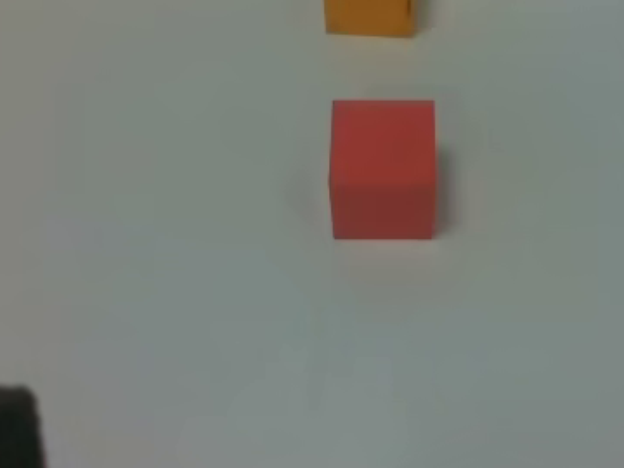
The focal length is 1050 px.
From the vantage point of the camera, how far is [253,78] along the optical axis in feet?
1.541

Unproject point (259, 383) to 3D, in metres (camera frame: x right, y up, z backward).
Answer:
(-0.019, -0.054, -0.385)

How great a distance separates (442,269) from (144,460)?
0.426ft

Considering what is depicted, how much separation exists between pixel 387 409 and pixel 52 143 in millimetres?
185

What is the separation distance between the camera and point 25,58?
481 mm

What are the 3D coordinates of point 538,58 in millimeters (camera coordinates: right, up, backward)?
(102, 80, -470)

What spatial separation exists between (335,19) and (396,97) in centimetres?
4.8

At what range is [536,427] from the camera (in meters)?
0.370

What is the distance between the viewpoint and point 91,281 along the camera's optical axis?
41.3 cm

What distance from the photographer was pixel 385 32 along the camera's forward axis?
477 millimetres

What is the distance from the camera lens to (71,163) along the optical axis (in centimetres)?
44.6

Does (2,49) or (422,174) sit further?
(2,49)

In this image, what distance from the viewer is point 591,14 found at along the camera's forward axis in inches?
19.07

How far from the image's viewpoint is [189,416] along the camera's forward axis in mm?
379

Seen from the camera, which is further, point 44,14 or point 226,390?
point 44,14

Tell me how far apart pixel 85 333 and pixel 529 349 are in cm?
16.3

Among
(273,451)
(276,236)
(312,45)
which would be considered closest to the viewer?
(273,451)

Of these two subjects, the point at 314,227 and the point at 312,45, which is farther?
the point at 312,45

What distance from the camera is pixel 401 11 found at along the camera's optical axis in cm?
46.5

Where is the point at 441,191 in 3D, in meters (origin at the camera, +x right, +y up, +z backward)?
(0.053, 0.017, -0.430)

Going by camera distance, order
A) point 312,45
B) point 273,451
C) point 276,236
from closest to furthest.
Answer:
1. point 273,451
2. point 276,236
3. point 312,45

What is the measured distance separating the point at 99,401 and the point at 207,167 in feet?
0.356

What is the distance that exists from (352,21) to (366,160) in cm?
10.7
